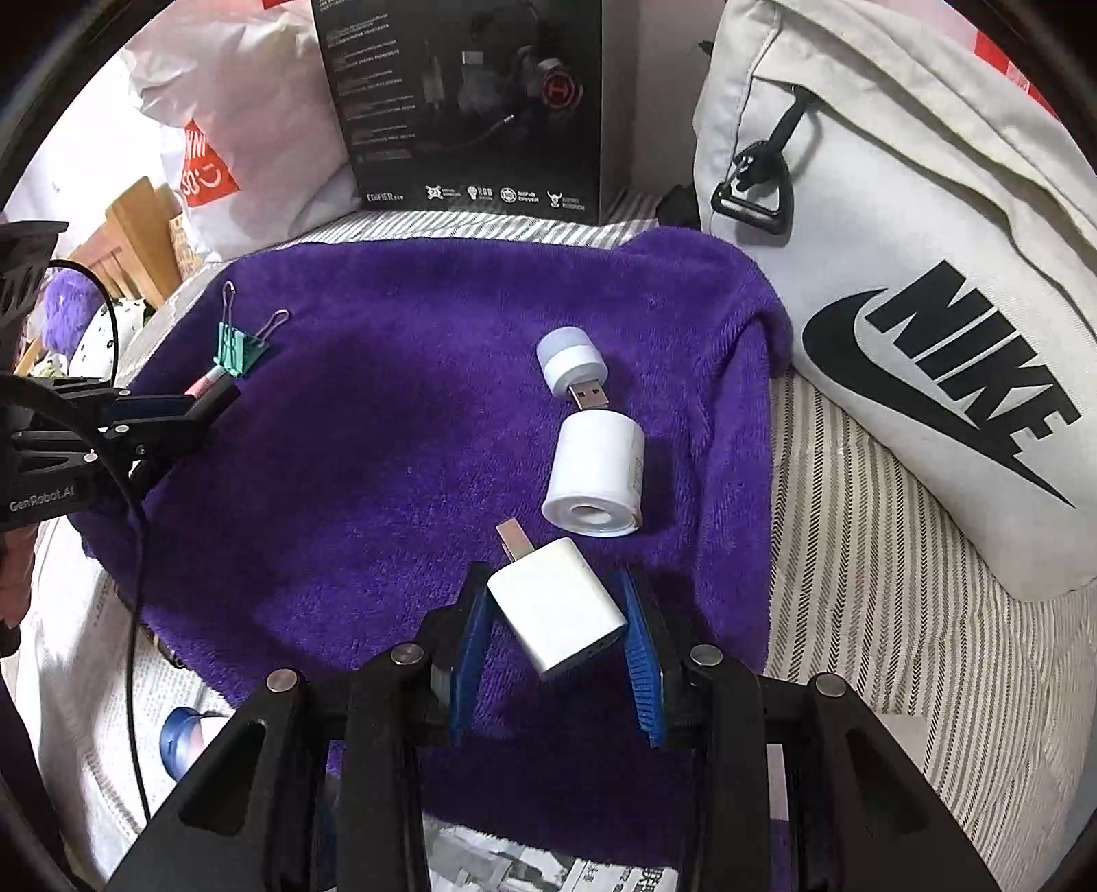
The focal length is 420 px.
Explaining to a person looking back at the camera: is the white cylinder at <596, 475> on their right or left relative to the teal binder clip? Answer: Left
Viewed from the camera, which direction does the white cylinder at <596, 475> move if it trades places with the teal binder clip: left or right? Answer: Left
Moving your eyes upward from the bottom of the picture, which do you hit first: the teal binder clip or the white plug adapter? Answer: The white plug adapter
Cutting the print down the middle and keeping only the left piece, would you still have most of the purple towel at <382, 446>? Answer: Yes
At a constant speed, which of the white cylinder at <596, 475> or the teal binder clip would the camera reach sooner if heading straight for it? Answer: The white cylinder
